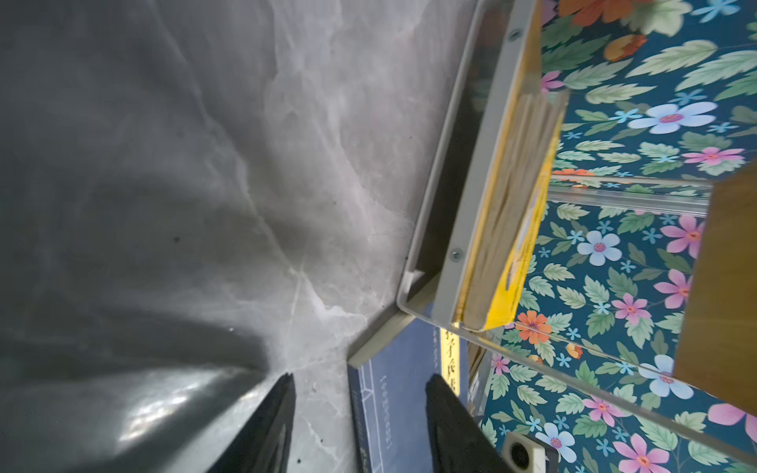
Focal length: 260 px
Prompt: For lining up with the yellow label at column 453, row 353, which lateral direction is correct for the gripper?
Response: Right.

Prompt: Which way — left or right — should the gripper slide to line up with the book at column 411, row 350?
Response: Right.

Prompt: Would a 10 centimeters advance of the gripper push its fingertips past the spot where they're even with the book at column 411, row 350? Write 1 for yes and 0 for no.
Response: 1

